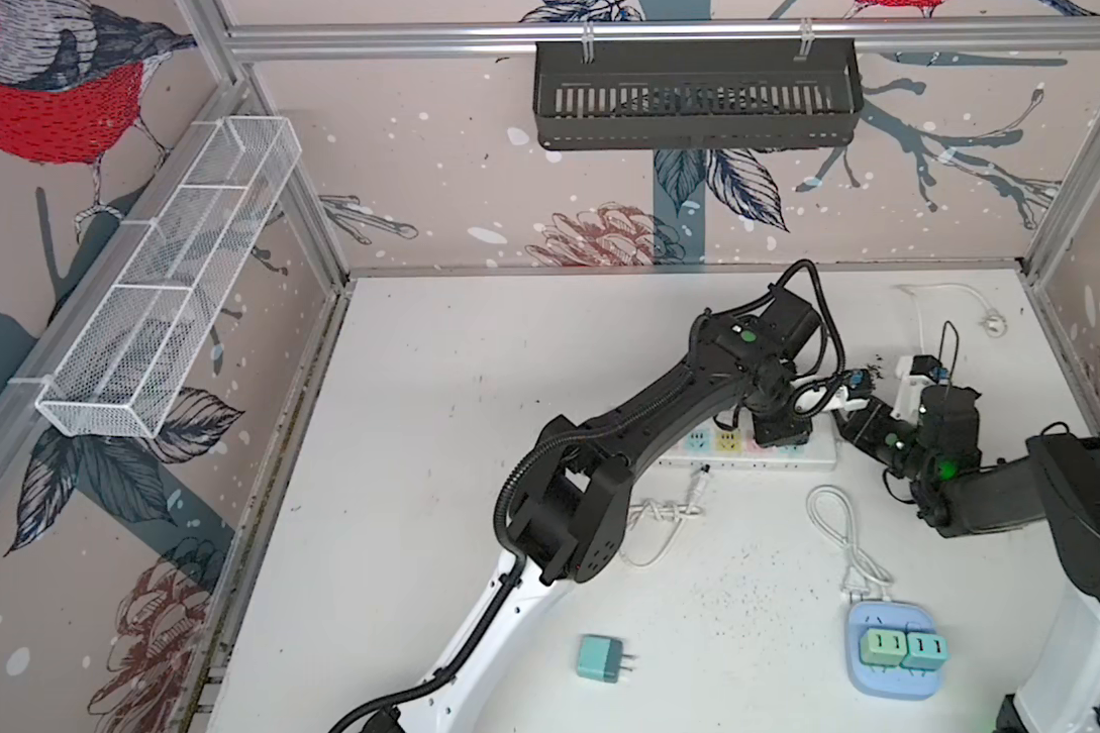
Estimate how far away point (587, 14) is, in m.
0.95
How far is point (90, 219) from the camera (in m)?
0.76
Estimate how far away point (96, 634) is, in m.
0.77
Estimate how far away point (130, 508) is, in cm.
80.6
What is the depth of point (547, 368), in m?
1.10
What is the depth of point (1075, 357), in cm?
116.7
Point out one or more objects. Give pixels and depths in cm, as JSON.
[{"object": "white wire mesh basket", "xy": [121, 381], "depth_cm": 70.9}, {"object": "teal charger", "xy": [599, 658], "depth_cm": 81.8}]
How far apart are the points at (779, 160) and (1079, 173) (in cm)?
45.4
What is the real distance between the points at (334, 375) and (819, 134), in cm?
78.7
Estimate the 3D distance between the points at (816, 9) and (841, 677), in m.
0.81
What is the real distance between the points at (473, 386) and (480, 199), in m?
0.30
